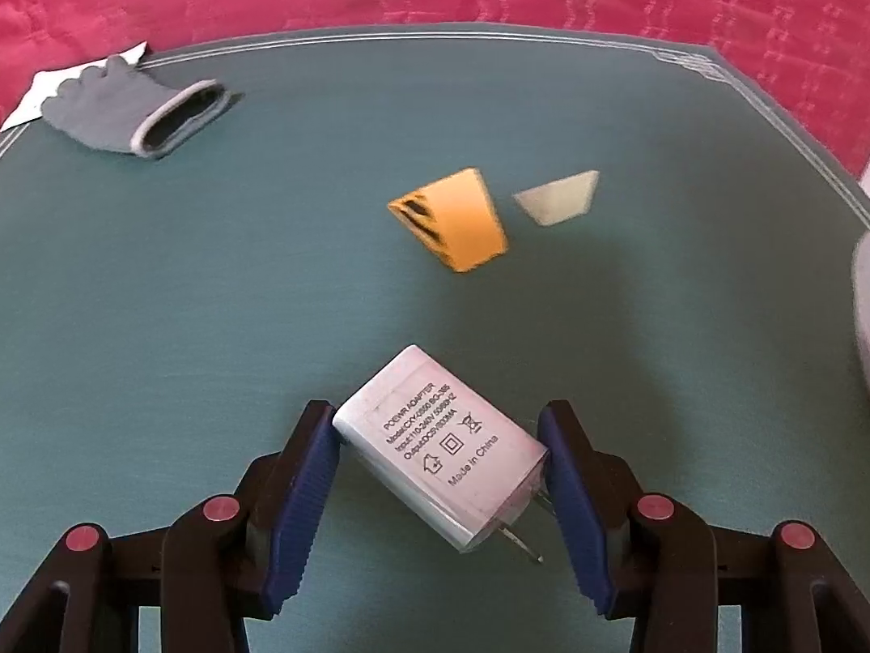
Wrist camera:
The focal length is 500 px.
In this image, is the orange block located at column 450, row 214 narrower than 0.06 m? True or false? true
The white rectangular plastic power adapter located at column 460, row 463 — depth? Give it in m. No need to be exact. 0.10 m
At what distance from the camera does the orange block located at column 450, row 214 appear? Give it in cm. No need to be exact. 22 cm
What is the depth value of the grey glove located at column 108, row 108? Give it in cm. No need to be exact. 29 cm
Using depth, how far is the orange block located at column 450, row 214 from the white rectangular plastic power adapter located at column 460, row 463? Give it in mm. 136 mm
